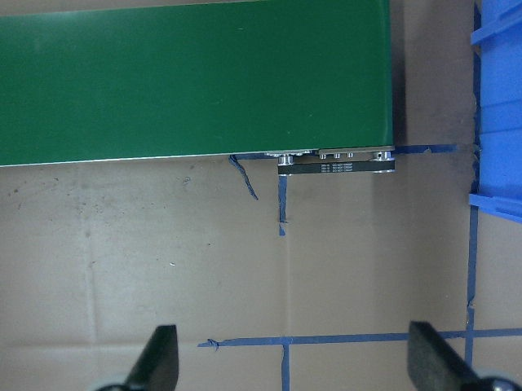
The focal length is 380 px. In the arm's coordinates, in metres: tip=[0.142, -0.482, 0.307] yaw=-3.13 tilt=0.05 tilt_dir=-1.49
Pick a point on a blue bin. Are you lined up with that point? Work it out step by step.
Blue bin: at (499, 37)
Spot straight below the gripper: (274, 231)
Error right in the image: about 0.240 m
Error up in the image: about 0.213 m
Image right, in the arm's axes = (cos(yaw), sin(yaw)) = (cos(-3.13), sin(-3.13)) = (-1.000, -0.012)
Image up, in the arm's axes = (-sin(yaw), cos(yaw)) = (0.012, -1.000)
Move = error right * image right + error up * image up = 0.240 * (-1.000, -0.012) + 0.213 * (0.012, -1.000) = (-0.237, -0.216) m
Target = tip + move = (0.142, -0.482) + (-0.237, -0.216) = (-0.095, -0.698) m
Distance to move = sqrt((-0.237)^2 + (-0.216)^2) = 0.321 m
Lined up (within 0.02 m)? 0.321 >= 0.02, so no
